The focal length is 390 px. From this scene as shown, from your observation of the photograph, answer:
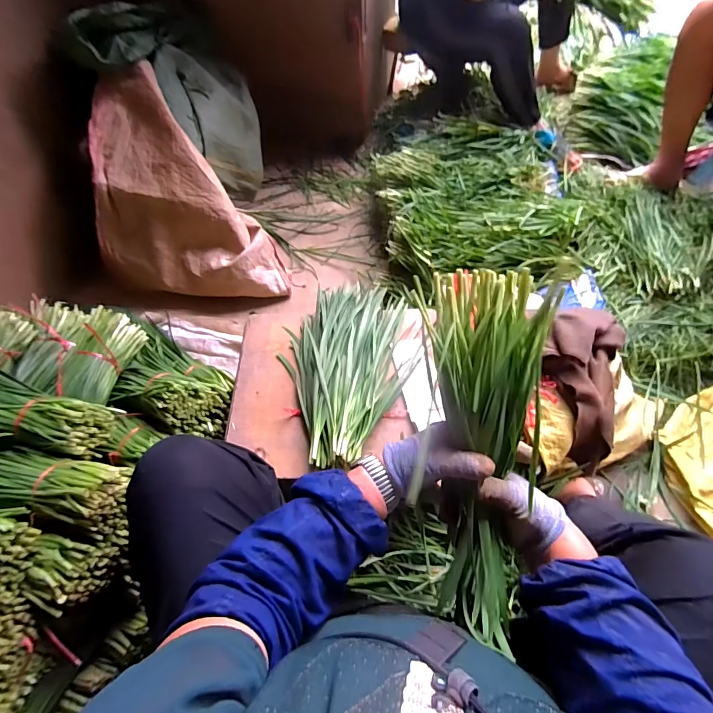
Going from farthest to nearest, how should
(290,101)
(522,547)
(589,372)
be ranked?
(290,101) > (589,372) > (522,547)

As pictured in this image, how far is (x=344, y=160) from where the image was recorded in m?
1.490

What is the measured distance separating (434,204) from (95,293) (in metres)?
1.132

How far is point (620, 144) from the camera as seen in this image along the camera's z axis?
56.32 inches

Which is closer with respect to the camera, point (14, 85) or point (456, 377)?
point (456, 377)

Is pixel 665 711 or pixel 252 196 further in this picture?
pixel 252 196

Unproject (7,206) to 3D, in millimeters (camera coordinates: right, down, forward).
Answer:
(-969, -414, 1050)

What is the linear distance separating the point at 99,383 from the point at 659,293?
1359 mm

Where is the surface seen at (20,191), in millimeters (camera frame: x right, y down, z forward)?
(-948, -463, 1069)

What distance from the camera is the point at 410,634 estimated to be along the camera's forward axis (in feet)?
1.107

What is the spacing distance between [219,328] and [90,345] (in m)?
0.439

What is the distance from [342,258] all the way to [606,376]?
812 millimetres

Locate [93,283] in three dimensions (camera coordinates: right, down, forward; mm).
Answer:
(-893, -245, 1284)

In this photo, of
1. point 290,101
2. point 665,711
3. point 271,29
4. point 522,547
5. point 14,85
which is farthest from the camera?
point 290,101

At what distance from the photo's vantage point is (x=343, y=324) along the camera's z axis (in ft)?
2.564

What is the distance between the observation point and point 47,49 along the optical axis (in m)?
1.033

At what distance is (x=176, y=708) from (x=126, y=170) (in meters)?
1.166

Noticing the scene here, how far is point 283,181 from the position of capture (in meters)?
1.434

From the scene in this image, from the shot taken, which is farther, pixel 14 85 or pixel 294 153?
pixel 294 153

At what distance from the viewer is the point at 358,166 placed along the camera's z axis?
1.461m

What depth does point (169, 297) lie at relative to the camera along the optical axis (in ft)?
4.226

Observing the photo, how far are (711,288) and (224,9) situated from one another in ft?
5.384

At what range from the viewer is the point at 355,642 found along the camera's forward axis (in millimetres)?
294
